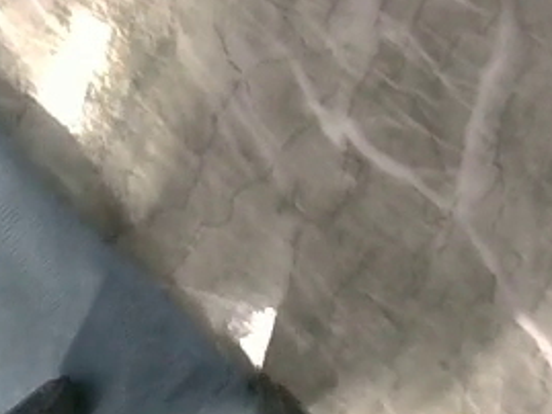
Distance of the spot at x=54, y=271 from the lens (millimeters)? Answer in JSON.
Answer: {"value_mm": 138}
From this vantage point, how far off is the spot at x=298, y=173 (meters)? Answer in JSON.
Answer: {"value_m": 0.128}
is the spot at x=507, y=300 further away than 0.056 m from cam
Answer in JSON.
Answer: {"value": true}
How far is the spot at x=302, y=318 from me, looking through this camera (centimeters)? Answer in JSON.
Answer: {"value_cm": 14.0}
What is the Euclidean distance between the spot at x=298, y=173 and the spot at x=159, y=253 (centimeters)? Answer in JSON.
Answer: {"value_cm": 2.8}
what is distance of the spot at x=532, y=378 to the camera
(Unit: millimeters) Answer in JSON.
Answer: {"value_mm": 141}
